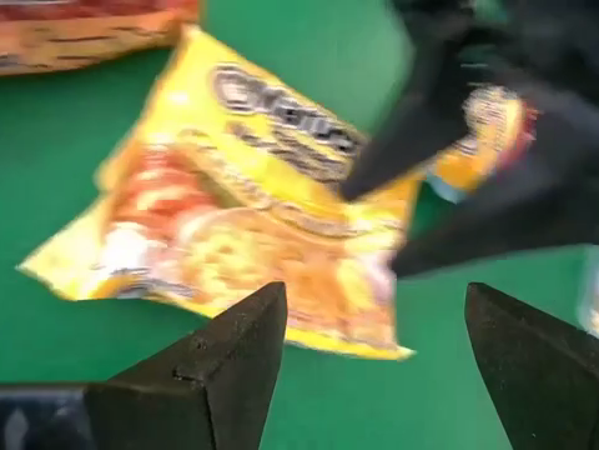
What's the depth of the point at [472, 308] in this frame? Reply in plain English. That's 9.7 cm.
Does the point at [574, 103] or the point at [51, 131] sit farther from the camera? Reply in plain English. The point at [51, 131], I'd say.
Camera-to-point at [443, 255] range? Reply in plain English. I'd estimate 12.8 cm.
